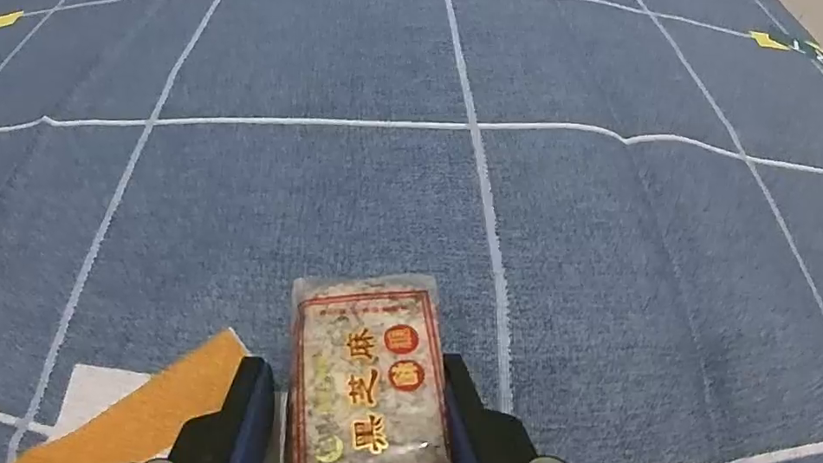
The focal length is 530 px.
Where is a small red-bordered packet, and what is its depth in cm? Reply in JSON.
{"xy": [367, 415], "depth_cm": 10.2}
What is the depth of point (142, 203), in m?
0.172
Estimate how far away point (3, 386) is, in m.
0.127
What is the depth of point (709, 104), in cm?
19.9
